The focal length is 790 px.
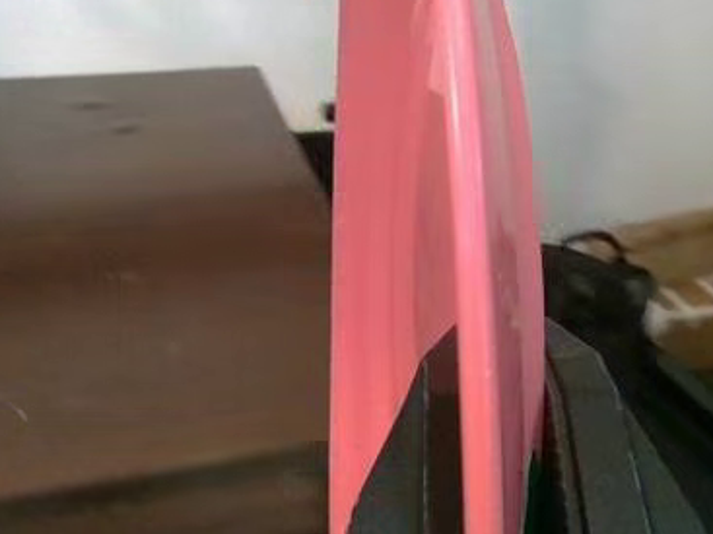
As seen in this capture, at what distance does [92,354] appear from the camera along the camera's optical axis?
1.359 feet

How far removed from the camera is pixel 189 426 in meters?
0.363

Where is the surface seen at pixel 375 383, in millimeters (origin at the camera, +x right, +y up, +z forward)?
(5, -30, 199)

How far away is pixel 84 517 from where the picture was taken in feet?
1.061

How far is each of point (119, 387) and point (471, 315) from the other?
0.350 meters

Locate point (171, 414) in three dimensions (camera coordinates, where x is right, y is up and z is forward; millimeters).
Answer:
(-85, -68, 370)

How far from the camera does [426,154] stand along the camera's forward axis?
17.1cm

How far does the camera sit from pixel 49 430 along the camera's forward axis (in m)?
0.363

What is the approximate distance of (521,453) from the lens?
75mm

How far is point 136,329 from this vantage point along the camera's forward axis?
0.433 m

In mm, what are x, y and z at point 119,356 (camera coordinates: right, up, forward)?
(-121, -46, 412)

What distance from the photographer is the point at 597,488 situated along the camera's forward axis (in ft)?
0.237

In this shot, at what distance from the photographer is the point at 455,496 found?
0.237ft
